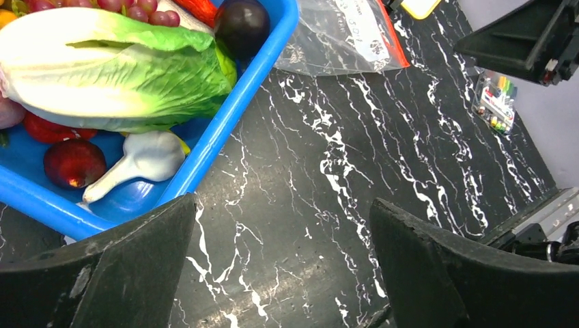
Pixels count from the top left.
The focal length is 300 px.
the surface at (93, 218) / the surface at (239, 101) distance (cm) = 13.9
the surface at (497, 130) vs the surface at (67, 208) farther = surface at (497, 130)
depth at the surface at (326, 196) (cm) = 40.8
front-most of the surface at (93, 218), the surface at (18, 229) = surface at (93, 218)
the surface at (81, 71) distance to camera (cm) = 21.0
real distance the surface at (81, 71) to the surface at (67, 208) (cm) = 9.8
